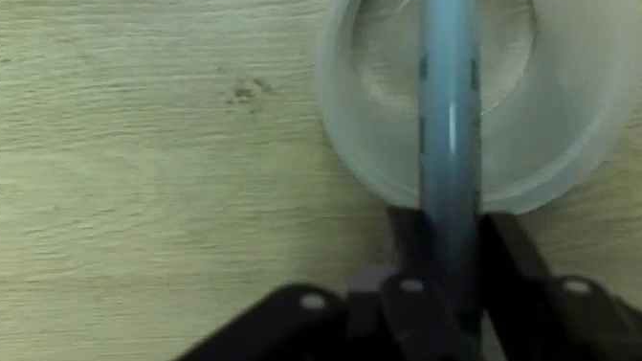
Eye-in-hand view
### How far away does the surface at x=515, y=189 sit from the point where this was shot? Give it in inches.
Around 10.8 inches

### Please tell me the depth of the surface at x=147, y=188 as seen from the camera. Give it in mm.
Around 343 millimeters

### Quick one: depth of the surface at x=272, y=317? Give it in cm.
Around 11.5 centimeters

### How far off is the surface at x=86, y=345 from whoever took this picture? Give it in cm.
Around 37.1 centimeters

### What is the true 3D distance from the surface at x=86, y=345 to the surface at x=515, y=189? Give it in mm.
Around 238 millimeters

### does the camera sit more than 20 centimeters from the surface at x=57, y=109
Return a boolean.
True

